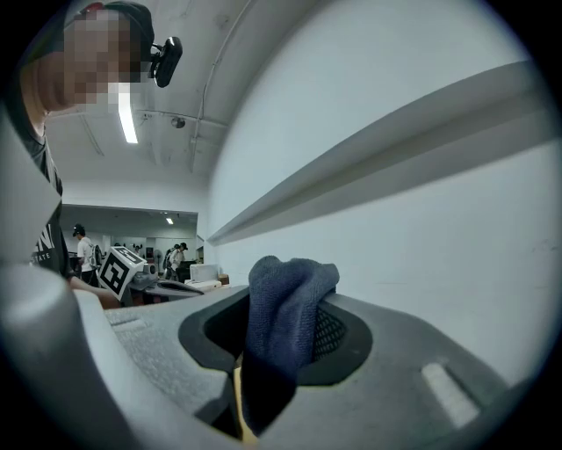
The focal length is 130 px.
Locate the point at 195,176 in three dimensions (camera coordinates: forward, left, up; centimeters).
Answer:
(277.6, 200.7, 106.8)

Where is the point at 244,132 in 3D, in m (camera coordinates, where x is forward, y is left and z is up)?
(1.036, 0.311, 0.791)

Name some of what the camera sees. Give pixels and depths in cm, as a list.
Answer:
- cloth (286,324): 7.7 cm

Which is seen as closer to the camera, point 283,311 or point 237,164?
point 283,311

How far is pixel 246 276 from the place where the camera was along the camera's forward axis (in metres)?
1.219

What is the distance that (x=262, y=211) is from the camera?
3.114ft

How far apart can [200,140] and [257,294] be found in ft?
8.925

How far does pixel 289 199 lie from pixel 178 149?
281.7cm

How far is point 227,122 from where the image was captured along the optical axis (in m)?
1.705

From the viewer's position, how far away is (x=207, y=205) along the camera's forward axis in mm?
2646

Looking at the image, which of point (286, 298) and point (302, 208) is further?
point (302, 208)

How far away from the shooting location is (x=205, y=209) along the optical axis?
2.812m

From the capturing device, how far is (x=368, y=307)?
0.063m

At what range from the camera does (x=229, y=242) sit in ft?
5.491

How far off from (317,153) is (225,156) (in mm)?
1563

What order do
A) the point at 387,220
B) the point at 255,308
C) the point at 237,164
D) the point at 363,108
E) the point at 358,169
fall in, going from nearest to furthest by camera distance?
the point at 255,308 < the point at 363,108 < the point at 387,220 < the point at 358,169 < the point at 237,164

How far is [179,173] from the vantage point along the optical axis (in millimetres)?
2566

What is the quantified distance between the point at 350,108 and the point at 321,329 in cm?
49.9
